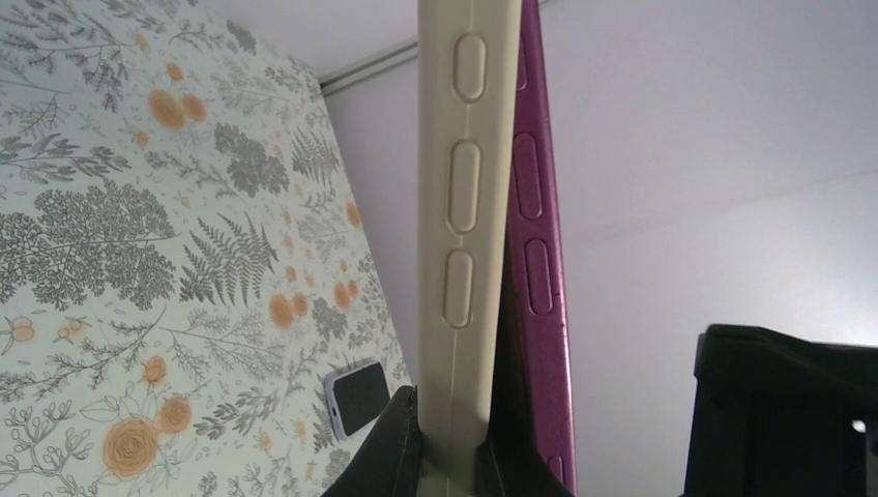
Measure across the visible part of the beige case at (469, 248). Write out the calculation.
Actual span ≈ 1.1 cm
Opposite edges: (419, 248), (502, 248)
Span in pixels = 502 − 419 = 83 px
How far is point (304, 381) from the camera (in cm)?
52.0
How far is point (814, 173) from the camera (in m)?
0.67
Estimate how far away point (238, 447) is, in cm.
40.1
